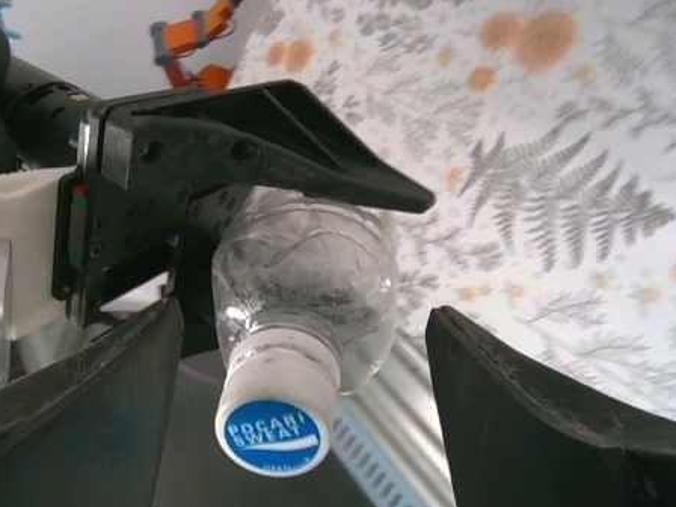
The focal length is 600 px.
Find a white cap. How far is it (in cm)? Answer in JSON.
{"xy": [281, 391], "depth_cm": 14.2}
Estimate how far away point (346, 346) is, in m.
0.176
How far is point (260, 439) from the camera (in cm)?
14.5
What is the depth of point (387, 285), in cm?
18.6
